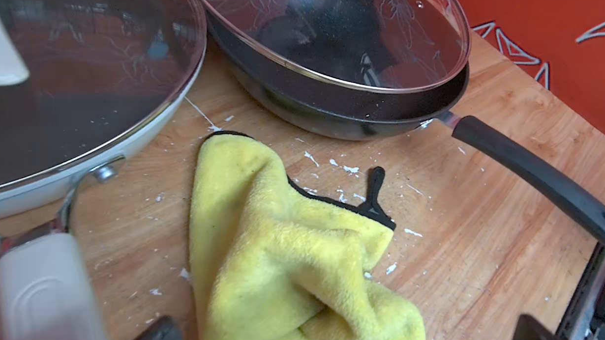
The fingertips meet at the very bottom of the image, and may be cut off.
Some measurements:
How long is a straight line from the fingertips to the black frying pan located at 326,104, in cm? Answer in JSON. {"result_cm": 20.7}
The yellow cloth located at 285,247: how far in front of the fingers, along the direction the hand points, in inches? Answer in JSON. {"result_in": 3.3}
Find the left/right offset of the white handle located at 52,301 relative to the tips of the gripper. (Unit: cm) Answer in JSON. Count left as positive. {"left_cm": 12.2}
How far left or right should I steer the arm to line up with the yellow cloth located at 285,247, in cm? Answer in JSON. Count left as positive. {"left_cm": 3.5}
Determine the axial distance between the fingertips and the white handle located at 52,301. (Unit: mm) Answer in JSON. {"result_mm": 33}
